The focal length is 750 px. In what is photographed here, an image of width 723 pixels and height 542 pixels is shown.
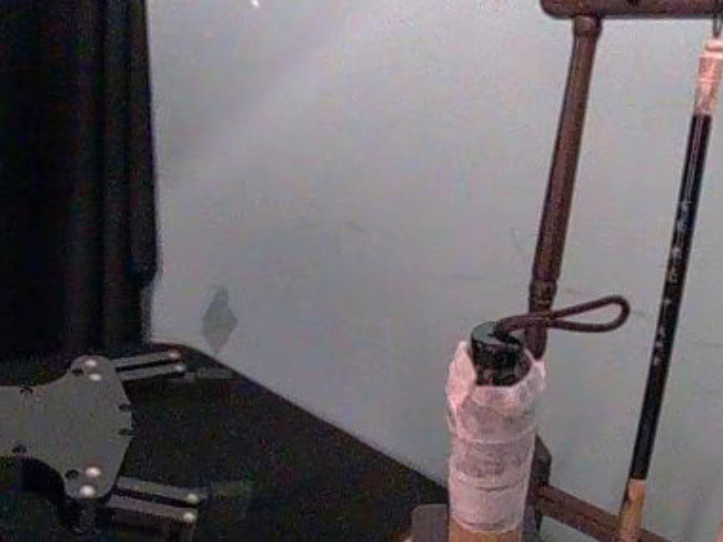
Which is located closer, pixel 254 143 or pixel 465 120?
pixel 465 120

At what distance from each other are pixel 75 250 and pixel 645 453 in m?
0.750

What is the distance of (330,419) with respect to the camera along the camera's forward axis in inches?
27.47

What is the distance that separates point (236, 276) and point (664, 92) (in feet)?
1.635

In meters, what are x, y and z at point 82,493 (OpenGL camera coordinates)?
(-0.113, -0.091, -0.314)

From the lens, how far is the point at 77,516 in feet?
1.046

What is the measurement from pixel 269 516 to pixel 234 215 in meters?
0.358

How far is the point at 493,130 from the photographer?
0.527m

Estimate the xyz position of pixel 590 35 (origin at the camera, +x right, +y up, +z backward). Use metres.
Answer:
(0.102, 0.105, -0.326)

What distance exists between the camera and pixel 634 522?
0.311 meters

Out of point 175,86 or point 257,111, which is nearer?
point 257,111

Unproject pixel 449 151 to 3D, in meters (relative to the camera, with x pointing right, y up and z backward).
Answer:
(0.067, 0.090, -0.561)

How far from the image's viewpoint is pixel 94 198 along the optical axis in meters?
0.903

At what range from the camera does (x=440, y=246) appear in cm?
57.5

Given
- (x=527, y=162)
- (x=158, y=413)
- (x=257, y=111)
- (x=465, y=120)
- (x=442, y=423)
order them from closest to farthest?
1. (x=527, y=162)
2. (x=465, y=120)
3. (x=442, y=423)
4. (x=158, y=413)
5. (x=257, y=111)

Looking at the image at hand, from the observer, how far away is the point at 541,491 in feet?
1.178

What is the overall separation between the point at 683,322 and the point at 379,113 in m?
0.303

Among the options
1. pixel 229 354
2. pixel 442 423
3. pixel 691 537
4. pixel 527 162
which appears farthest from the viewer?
pixel 229 354

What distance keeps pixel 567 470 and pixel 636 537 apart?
190mm

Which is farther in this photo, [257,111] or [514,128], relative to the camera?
[257,111]

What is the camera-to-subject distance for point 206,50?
0.810 meters

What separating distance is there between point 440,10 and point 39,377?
52.5cm

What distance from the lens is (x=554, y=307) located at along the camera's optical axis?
498 millimetres
